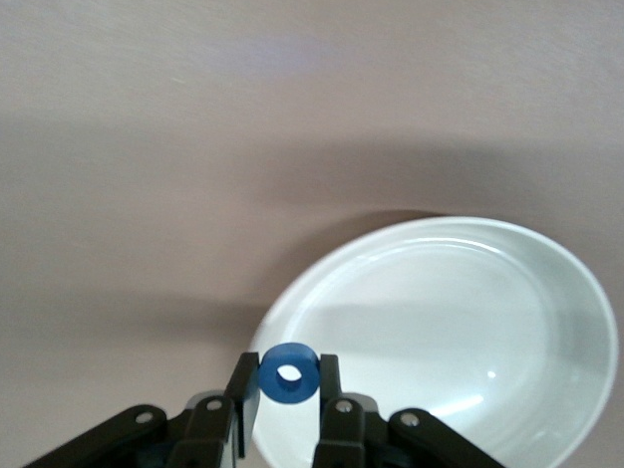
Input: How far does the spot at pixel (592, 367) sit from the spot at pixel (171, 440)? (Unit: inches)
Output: 8.7 inches.
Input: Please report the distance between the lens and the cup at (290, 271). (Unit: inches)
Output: Not in this picture.
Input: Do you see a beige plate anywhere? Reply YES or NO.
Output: YES.
